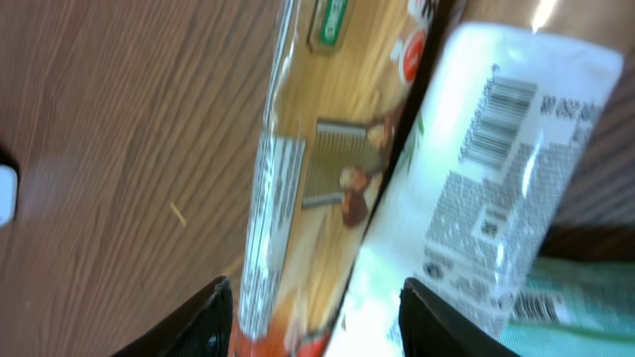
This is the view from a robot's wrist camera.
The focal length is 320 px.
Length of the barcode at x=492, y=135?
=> About 0.027 m.
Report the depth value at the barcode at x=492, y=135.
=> Looks like 0.101 m.
